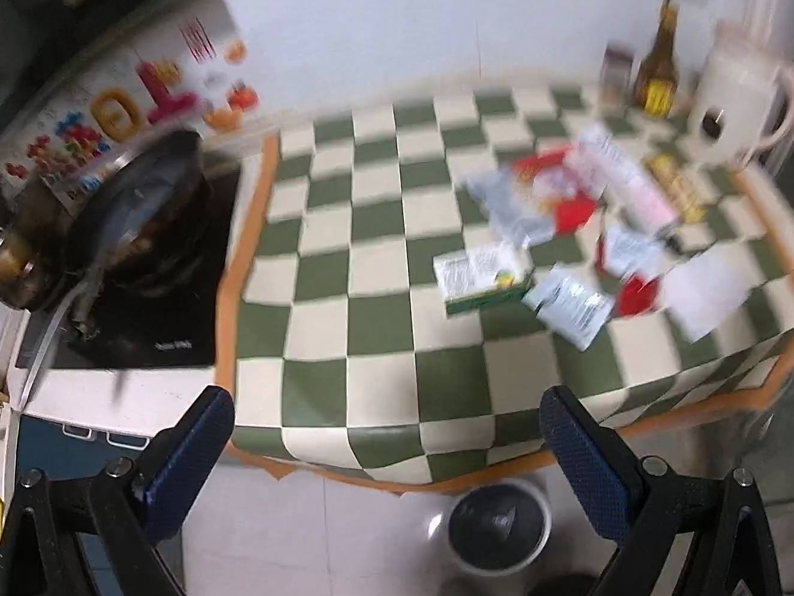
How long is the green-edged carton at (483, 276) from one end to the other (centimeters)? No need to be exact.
It's 11 centimeters long.
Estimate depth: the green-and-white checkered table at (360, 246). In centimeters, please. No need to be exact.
Estimated at 46 centimeters.
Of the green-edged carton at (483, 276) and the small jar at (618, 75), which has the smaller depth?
The green-edged carton is closest.
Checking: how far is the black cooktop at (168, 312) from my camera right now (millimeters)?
Close to 470 millimeters.
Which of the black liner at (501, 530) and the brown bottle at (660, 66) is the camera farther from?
That would be the black liner.
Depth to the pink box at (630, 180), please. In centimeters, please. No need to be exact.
44 centimeters.
